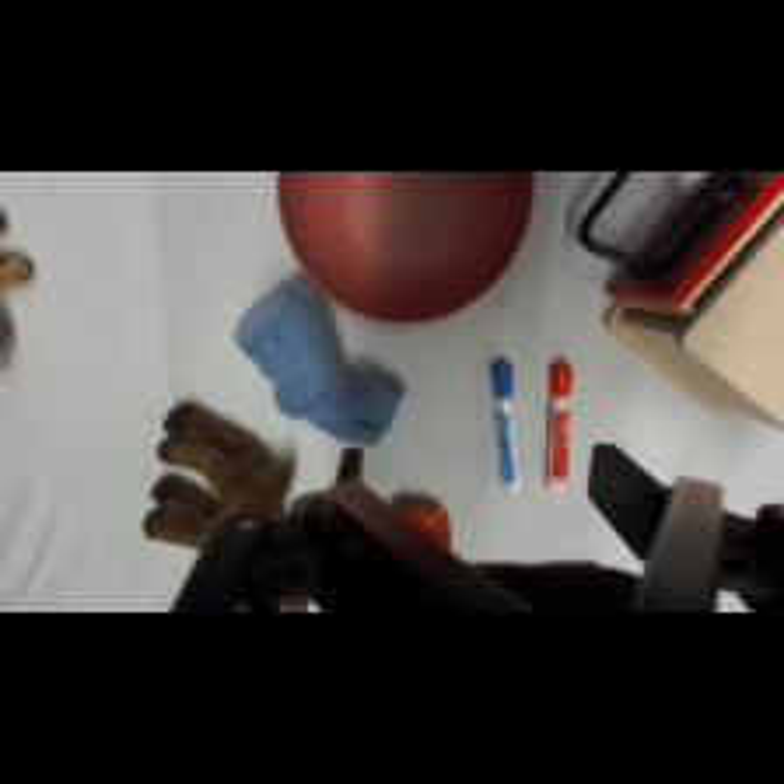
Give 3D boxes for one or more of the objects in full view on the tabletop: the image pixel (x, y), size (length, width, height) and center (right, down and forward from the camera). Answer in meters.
- blue cloth: [288, 334]; [0.140, 0.078, 0.070]; [-0.055, -0.016, 0.346] m
- brown stuffed toy: [243, 477]; [0.123, 0.117, 0.050]; [-0.154, 0.086, 0.384] m
- blue marker: [502, 372]; [0.125, 0.019, 0.015]; [0.104, 0.034, 0.387] m
- red marker: [561, 411]; [0.119, 0.020, 0.017]; [0.151, 0.034, 0.386] m

